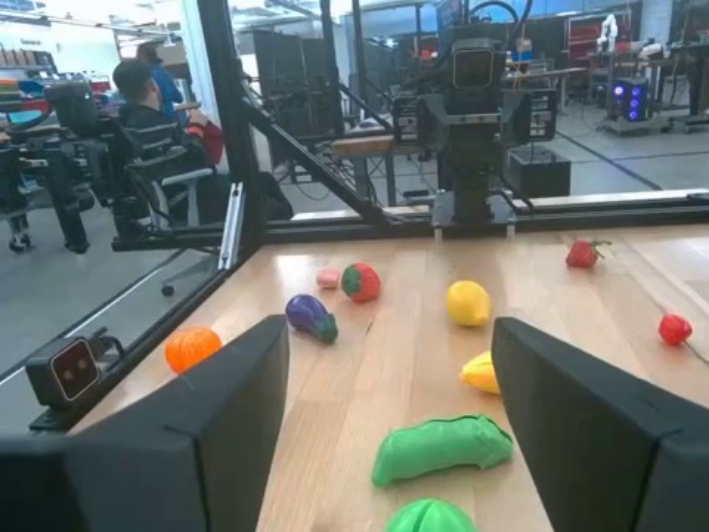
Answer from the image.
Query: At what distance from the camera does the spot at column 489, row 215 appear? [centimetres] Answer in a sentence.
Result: Along the camera's viewing axis, the spot at column 489, row 215 is 74.1 cm out.
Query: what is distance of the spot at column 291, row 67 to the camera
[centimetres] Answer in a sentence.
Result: Relative to the camera, the spot at column 291, row 67 sits at a depth of 226.7 cm.
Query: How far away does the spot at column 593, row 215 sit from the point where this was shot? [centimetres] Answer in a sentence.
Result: Along the camera's viewing axis, the spot at column 593, row 215 is 72.0 cm out.
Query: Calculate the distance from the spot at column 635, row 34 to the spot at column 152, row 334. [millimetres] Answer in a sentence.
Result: A string stretched from the spot at column 635, row 34 to the spot at column 152, row 334 would measure 5528 mm.
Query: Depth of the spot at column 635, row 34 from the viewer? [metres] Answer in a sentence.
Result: From where the picture was taken, the spot at column 635, row 34 is about 4.597 m away.
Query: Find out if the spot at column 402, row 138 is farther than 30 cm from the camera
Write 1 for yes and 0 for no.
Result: 1
